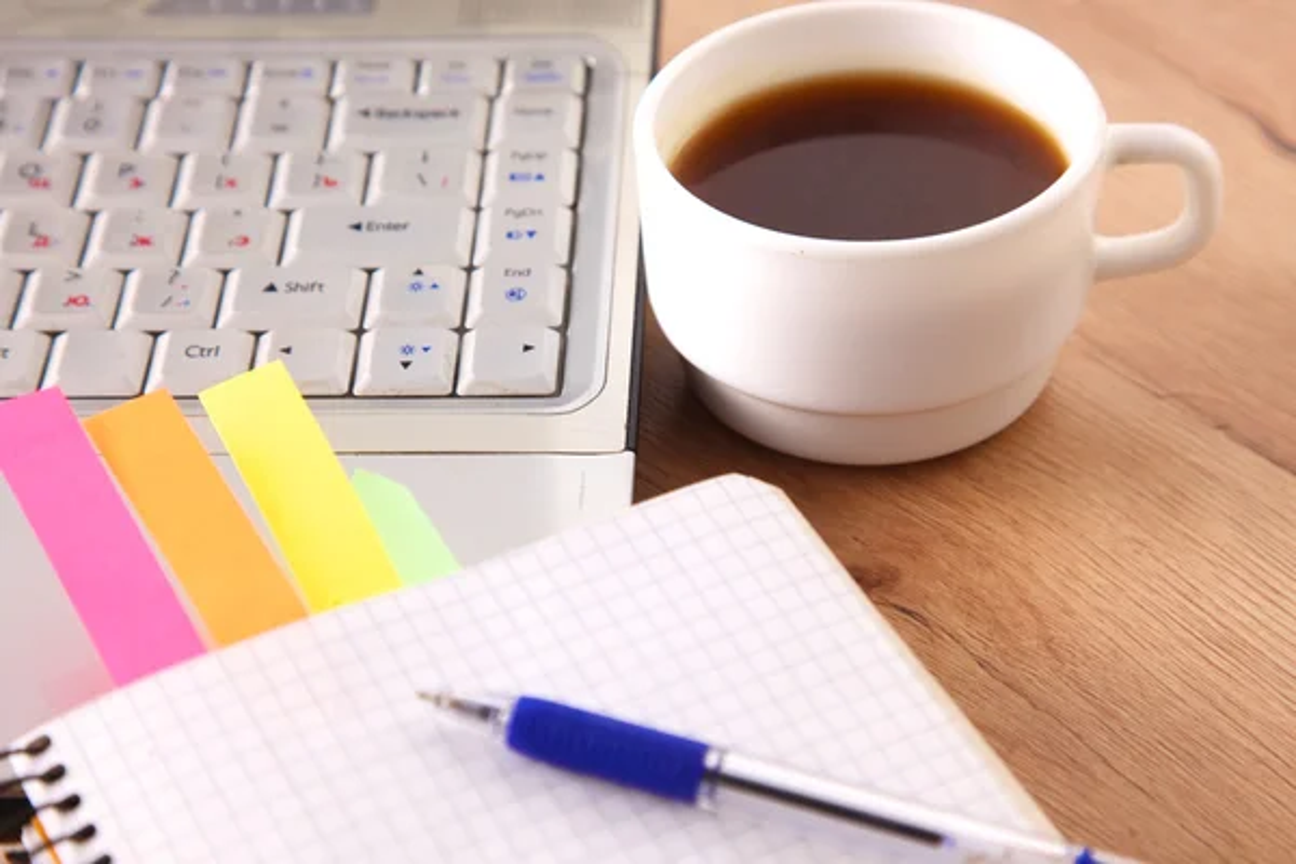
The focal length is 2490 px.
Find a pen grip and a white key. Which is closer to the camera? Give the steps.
Pen grip: pixel (608, 748), depth ~ 35.1 cm
White key: pixel (381, 234), depth ~ 48.7 cm
Comparison: 35.1 < 48.7
Answer: pen grip
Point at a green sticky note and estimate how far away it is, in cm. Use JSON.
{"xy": [405, 530], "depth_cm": 40.6}
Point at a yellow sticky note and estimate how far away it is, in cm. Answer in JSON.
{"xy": [299, 487], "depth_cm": 40.0}
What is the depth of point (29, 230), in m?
0.492
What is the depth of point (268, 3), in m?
0.549
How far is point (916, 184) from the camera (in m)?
0.452
